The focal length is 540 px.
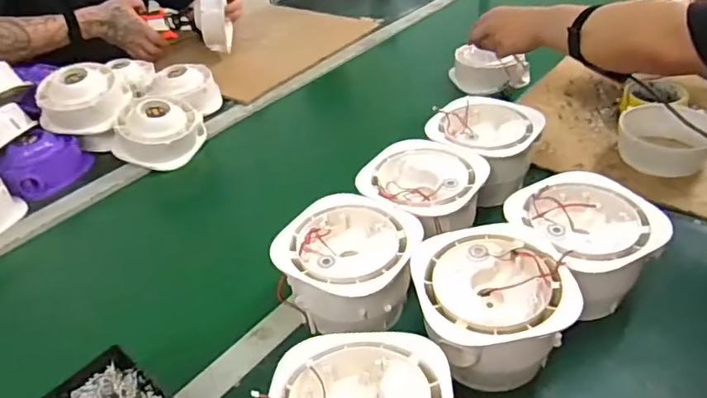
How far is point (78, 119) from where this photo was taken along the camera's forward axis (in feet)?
2.904

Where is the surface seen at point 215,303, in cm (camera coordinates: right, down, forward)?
(-27.5, 20.9, 107.7)

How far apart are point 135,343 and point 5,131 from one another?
1.398 feet

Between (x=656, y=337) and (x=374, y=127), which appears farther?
(x=374, y=127)

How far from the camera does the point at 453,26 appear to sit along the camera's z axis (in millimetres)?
1733

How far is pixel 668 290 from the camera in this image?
1.851 feet

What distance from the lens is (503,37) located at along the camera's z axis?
2.921ft

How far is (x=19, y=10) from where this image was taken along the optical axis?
117.8 centimetres

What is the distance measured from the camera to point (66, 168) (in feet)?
2.862

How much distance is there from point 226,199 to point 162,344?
304 millimetres

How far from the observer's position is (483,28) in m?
0.915

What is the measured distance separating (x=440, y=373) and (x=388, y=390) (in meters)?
0.042

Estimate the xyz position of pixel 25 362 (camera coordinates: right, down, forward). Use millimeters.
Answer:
(-530, 263, 870)

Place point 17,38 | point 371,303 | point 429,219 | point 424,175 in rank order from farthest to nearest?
point 17,38
point 424,175
point 429,219
point 371,303

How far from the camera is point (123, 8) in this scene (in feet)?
3.672

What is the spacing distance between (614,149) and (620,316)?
332mm

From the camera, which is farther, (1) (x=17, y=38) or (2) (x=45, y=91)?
(1) (x=17, y=38)

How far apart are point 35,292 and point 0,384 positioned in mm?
145

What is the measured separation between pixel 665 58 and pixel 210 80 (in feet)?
2.478

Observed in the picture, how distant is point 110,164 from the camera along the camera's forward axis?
0.909m

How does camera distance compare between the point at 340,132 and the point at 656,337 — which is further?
the point at 340,132

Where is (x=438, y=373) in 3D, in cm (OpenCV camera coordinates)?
(6.6, 13.5, 41.7)

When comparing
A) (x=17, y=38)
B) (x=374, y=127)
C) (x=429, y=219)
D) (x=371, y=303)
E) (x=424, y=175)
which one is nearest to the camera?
(x=371, y=303)
